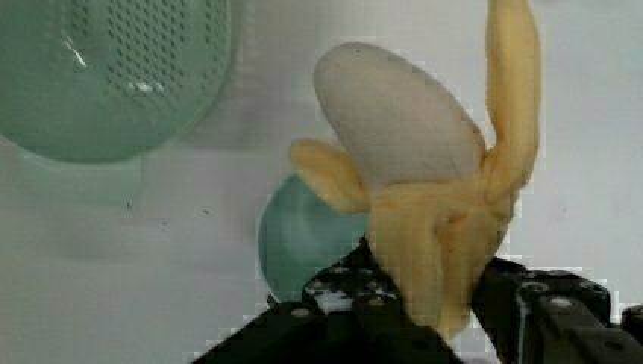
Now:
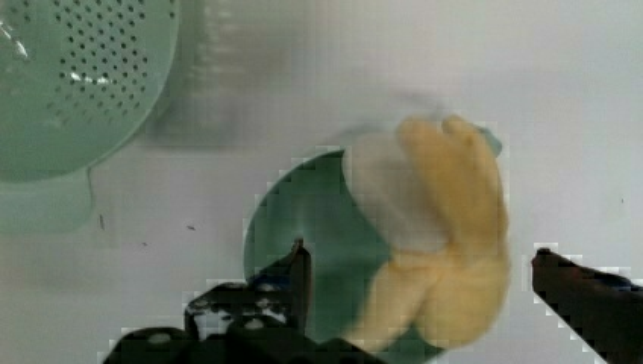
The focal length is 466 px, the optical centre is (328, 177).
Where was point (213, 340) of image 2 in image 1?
on the gripper
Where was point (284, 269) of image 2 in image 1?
on the gripper
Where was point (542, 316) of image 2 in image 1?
hidden
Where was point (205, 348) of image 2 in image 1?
on the gripper
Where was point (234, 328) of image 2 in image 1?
on the gripper
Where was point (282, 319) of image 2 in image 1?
on the gripper
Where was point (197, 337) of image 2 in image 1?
on the gripper
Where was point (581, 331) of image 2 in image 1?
on the gripper
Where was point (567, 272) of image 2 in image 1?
on the gripper
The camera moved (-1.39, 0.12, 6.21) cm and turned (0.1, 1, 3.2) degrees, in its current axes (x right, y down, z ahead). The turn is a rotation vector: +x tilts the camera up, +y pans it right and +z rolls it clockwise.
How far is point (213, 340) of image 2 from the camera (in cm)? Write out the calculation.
Match in image 1: it moves with the camera, so can't triangulate
Estimated depth ≈ 10.3 cm
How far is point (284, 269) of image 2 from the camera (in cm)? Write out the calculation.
Match in image 1: it moves with the camera, so can't triangulate
Estimated depth ≈ 13.6 cm
